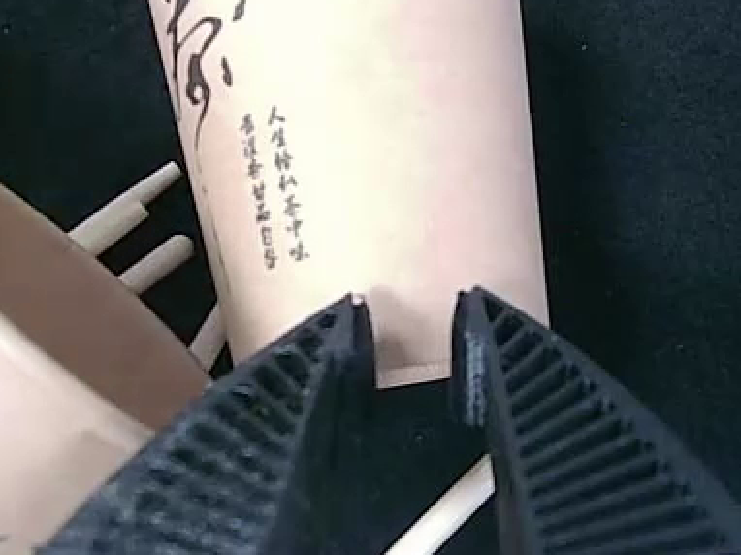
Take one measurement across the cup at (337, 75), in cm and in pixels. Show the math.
True span ≈ 5.6 cm
Edge pixels: (169, 86), (524, 64)
Apparent span = √((524 − 169)² + (86 − 64)²) = 356 px
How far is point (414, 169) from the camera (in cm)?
12.6
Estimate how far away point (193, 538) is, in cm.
8.7
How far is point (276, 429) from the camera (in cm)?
9.9
